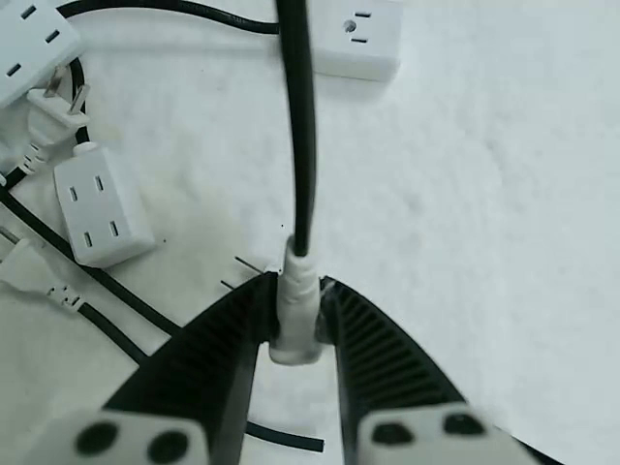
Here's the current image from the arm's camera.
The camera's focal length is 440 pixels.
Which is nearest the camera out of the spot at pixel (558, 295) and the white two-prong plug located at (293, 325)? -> white two-prong plug located at (293, 325)
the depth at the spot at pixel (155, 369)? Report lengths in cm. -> 9.1
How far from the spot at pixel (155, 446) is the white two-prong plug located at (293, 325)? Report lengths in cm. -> 5.7
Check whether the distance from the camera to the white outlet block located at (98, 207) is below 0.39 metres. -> yes
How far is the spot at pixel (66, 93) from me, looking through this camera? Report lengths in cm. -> 21.3
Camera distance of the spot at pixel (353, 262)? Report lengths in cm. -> 20.2
